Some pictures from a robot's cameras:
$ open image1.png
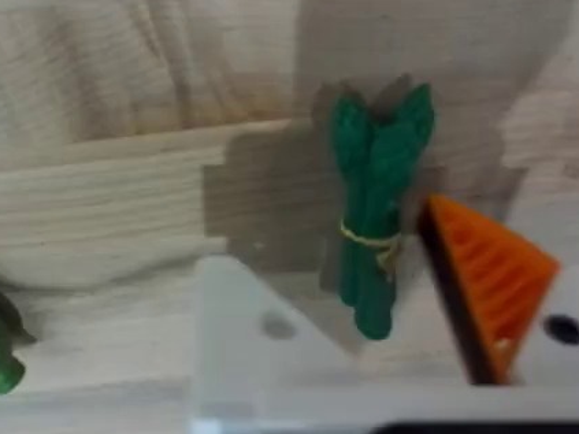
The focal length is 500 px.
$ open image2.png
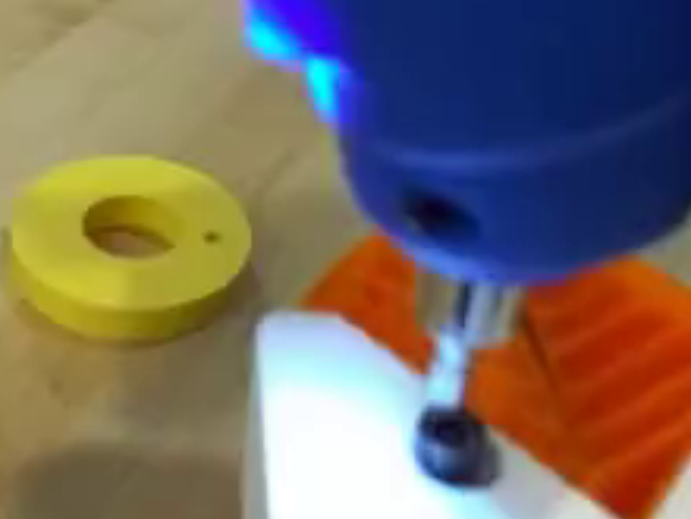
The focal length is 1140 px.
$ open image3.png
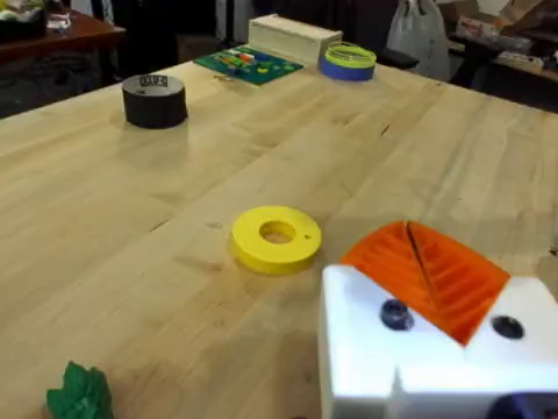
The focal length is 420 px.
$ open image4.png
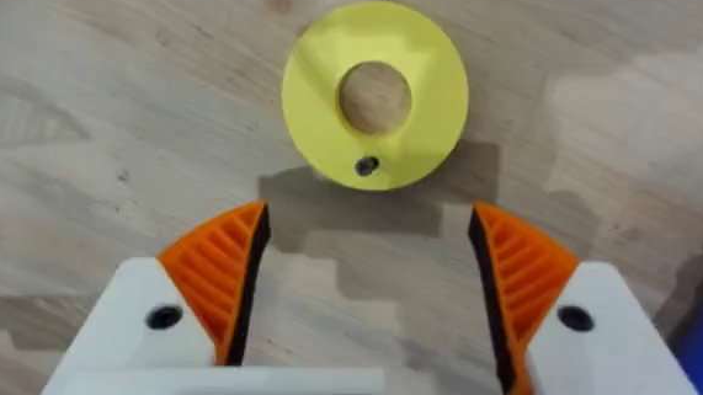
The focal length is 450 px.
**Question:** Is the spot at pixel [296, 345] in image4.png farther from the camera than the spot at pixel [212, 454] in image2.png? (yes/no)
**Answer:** no

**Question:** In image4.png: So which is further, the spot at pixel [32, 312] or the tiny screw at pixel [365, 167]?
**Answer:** the spot at pixel [32, 312]

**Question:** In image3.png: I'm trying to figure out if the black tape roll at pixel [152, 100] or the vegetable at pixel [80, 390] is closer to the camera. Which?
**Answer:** the vegetable

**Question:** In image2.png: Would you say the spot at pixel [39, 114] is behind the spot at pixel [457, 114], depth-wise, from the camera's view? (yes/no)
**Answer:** yes

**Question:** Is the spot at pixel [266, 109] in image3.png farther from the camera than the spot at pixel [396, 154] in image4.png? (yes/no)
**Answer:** yes

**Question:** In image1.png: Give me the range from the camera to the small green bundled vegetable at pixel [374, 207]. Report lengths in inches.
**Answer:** 7.8 in

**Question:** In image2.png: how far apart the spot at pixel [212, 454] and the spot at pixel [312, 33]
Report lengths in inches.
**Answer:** 10.3 in

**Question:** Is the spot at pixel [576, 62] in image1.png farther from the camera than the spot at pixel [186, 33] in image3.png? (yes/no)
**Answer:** no

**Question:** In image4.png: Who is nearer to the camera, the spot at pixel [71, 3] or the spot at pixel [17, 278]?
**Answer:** the spot at pixel [71, 3]

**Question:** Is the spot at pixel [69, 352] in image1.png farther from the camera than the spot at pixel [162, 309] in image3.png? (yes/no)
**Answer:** no

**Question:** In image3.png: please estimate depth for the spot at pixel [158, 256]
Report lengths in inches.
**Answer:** 15.9 in

